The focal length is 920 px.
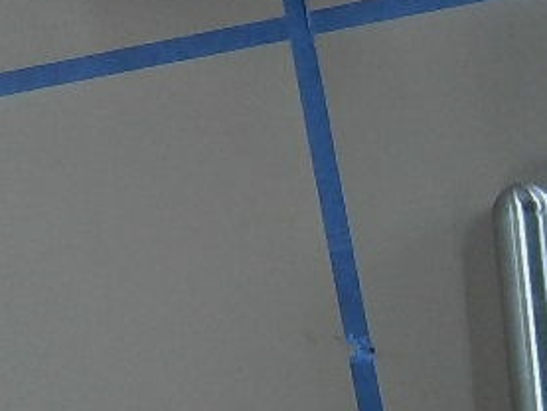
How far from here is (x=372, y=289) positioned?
0.381m

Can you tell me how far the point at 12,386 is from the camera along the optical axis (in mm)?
375

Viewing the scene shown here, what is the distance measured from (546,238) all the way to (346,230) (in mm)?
77

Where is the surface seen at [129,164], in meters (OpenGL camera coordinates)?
(-0.060, 0.017, -0.382)

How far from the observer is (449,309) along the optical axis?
0.381 m

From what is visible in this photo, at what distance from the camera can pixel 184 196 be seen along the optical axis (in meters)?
0.382

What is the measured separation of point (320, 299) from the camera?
1.247ft

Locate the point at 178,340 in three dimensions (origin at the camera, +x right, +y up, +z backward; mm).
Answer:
(-39, -56, -378)

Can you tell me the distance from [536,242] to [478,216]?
26 millimetres

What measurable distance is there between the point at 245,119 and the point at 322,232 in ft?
0.185

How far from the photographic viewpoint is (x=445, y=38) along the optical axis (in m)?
0.388

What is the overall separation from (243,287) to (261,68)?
91mm

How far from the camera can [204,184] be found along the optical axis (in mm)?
382

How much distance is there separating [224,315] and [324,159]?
0.251ft

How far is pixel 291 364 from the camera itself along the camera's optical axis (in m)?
0.378

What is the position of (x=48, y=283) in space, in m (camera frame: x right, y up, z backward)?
(-0.094, -0.033, -0.378)

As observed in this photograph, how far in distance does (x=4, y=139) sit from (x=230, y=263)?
0.109 metres

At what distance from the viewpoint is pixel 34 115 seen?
0.383m
